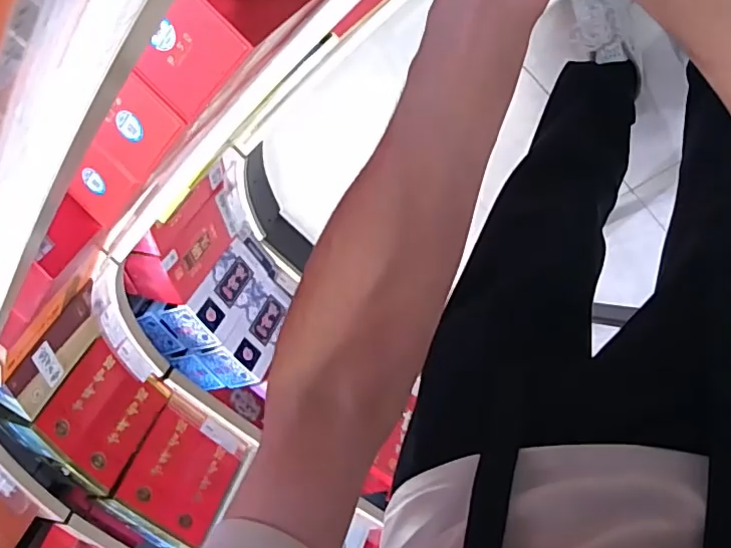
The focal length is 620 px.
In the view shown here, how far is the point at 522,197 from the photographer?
26.50 inches

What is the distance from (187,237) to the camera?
4.039ft

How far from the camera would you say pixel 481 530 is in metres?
0.45

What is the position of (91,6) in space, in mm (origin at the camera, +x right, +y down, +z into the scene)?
(-100, -90, 190)

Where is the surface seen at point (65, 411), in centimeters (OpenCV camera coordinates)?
(-56.2, 27.5, 104.7)

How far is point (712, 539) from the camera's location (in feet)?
1.29

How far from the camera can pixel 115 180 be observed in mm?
508

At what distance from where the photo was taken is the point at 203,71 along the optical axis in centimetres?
39.2

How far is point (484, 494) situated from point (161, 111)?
0.38 meters

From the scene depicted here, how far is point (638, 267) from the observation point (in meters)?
1.18

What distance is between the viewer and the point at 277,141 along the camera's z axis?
141.1cm

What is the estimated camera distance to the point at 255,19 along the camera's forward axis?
386 millimetres

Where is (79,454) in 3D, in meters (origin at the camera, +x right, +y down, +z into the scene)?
(-0.541, 0.358, 1.052)
